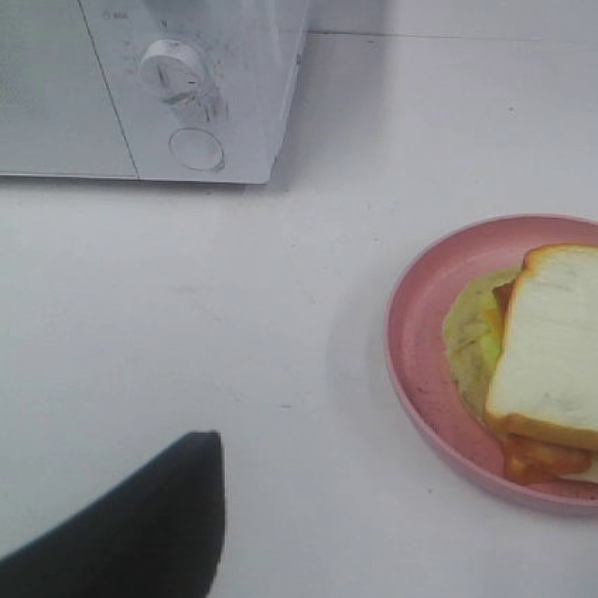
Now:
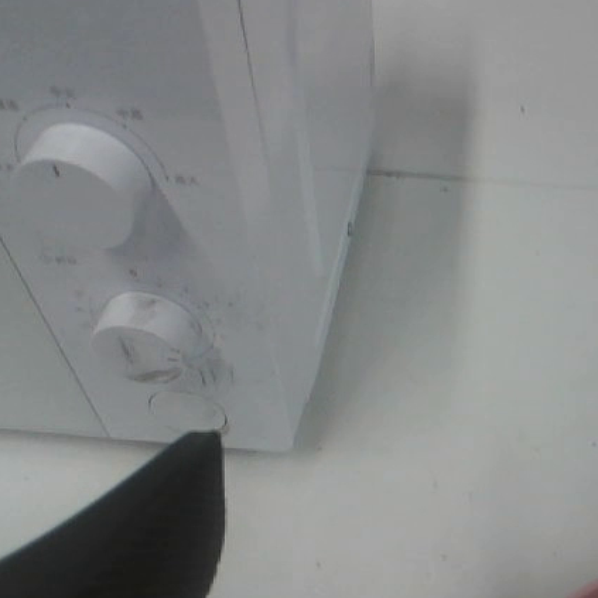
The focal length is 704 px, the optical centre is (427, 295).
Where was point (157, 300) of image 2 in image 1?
[179, 44]
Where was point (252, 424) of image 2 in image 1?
[241, 158]
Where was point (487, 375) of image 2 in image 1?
[404, 149]
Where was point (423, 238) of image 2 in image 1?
[355, 71]
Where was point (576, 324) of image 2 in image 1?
[468, 119]
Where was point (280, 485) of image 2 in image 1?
[262, 210]
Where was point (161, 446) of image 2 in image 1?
[177, 187]
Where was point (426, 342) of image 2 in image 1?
[360, 132]
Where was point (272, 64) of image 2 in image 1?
out of view
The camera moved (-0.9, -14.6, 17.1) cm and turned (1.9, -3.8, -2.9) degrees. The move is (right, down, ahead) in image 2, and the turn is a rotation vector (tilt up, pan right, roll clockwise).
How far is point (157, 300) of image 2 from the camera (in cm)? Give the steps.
Match in image 1: (179, 44)
Lens distortion: small
Corrected for the turn = (179, 44) rotated by (-1.9, 3.8, 2.9) degrees = (245, 64)
Disparity in y = 64 − 300 = -236 px
Pixels from centre = 64 − 295 = -231 px
Depth = (focal length × move down − pixels from centre × move ahead) / disparity = (704 × (-14.6) − (-231) × 17.1) / (-236) = (-10278.4 − (-3950.1)) / (-236) = -6328.3 / (-236) = 26.8 cm
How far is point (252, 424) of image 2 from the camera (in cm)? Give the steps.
Match in image 1: (241, 158)
Lens distortion: small
Corrected for the turn = (241, 158) rotated by (-1.9, 3.8, 2.9) degrees = (297, 176)
Disparity in y = 176 − 424 = -248 px
Pixels from centre = 176 − 295 = -119 px
Depth = (focal length × move down − pixels from centre × move ahead) / disparity = (704 × (-14.6) − (-119) × 17.1) / (-248) = (-10278.4 − (-2034.9)) / (-248) = -8243.5 / (-248) = 33.2 cm
